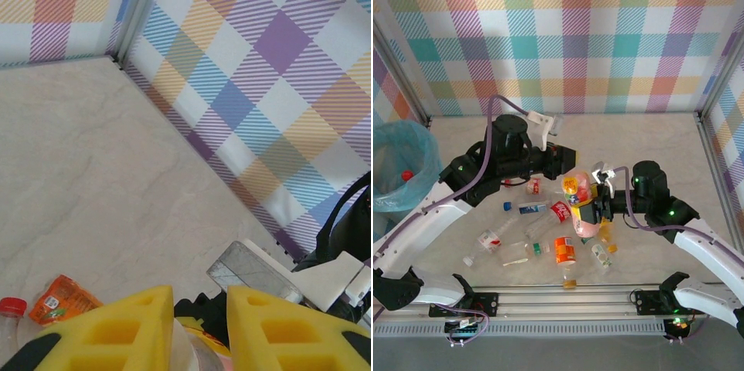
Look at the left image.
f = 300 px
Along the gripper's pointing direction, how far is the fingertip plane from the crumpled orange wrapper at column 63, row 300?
about 20.3 cm
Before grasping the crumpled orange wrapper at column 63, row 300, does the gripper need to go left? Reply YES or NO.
YES
